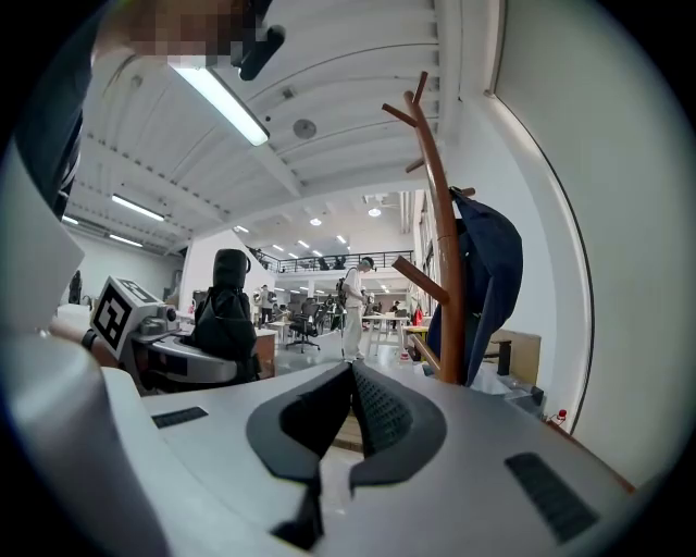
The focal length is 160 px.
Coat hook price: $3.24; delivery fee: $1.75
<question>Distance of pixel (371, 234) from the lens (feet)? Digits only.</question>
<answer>15.4</answer>
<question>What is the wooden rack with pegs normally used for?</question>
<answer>Hanging coats and hats</answer>
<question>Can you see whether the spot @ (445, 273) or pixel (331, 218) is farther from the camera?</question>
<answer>pixel (331, 218)</answer>
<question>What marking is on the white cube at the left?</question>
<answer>It has black-and-white square marker patterns on its faces.</answer>
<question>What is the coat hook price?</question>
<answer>$3.24</answer>
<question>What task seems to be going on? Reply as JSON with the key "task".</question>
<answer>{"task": "using grippers near a coat rack with a dark garment hanging on it"}</answer>
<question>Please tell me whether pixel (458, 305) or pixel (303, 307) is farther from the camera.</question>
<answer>pixel (303, 307)</answer>
